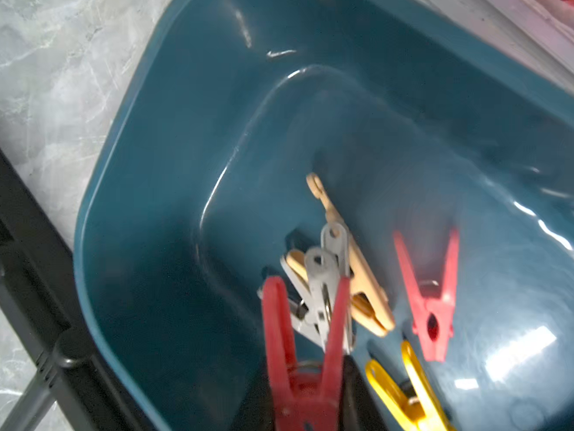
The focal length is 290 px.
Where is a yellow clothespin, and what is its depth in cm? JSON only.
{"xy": [418, 414], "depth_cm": 13.3}
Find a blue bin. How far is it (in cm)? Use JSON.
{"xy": [299, 71], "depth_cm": 14.4}
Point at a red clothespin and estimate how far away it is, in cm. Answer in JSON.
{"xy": [435, 329], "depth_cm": 13.0}
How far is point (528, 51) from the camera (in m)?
0.120
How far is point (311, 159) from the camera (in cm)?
14.8
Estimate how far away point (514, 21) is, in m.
0.121
